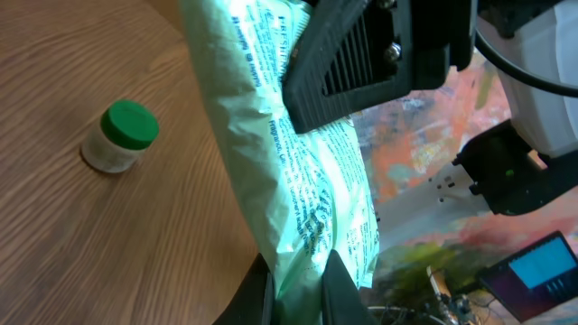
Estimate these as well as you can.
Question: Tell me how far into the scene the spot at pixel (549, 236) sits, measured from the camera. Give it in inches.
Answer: approx. 43.4 inches

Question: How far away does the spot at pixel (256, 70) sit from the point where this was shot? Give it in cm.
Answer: approx. 7.1 centimetres

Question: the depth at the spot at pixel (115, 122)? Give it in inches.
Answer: approx. 13.9 inches

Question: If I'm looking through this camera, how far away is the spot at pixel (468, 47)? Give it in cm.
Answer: approx. 13.1 centimetres

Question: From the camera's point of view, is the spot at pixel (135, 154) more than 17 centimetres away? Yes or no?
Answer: yes

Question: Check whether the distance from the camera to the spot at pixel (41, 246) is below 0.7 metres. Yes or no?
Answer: yes

